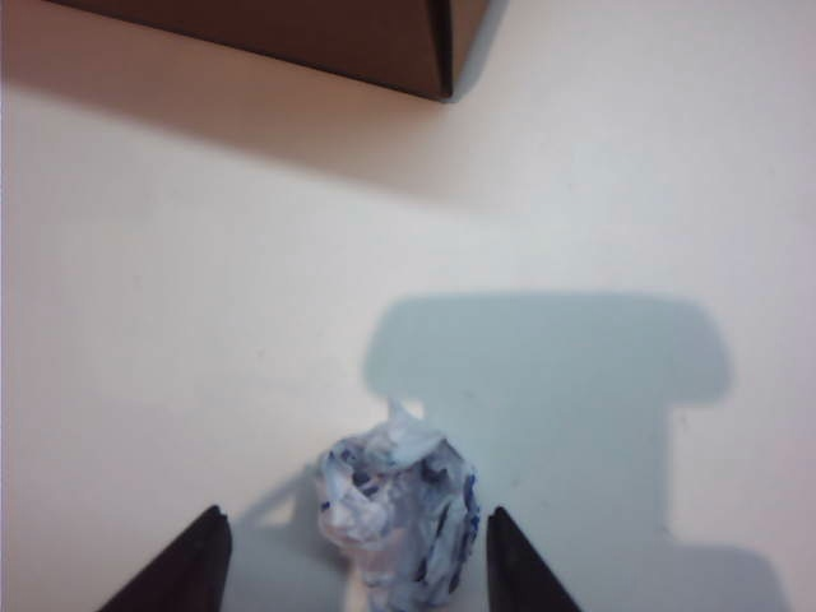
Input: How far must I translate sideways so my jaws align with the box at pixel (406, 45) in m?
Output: 0.005 m right.
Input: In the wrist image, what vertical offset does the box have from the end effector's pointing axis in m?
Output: 0.062 m up.
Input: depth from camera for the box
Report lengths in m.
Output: ~0.141 m.
